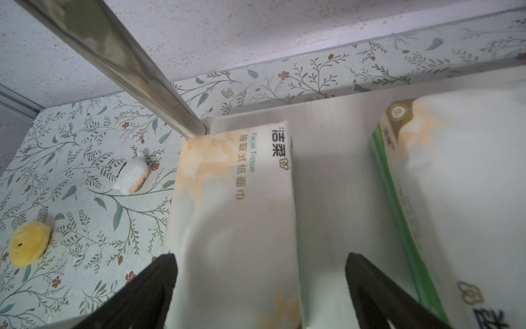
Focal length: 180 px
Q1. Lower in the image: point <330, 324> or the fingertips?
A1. Point <330, 324>

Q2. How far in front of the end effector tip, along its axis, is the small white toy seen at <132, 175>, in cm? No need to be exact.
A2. 18 centimetres

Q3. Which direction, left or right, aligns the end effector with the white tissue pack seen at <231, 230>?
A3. Left

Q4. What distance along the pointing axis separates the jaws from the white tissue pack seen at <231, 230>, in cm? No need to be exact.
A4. 2 centimetres

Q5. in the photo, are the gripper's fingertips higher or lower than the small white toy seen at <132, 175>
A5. Lower

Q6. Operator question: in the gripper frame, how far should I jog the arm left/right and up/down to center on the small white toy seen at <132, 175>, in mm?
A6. Left by 198 millimetres, down by 55 millimetres

